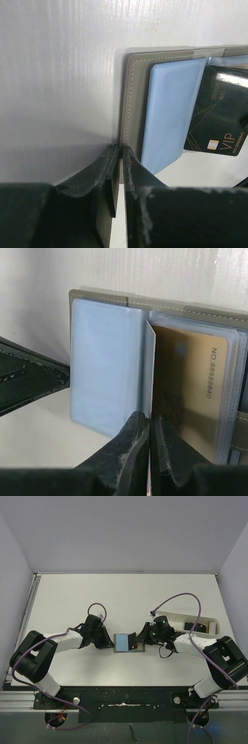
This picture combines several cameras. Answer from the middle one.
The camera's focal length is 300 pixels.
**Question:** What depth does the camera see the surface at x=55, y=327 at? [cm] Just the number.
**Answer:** 26.1

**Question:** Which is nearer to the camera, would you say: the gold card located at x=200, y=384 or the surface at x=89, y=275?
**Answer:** gold card located at x=200, y=384

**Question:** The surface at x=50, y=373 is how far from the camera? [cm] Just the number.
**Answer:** 23.6

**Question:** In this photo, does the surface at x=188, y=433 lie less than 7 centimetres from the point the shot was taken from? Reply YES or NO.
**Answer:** NO.

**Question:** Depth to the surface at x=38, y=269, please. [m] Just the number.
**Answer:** 0.265

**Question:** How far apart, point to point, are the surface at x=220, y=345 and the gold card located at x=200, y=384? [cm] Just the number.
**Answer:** 2.4

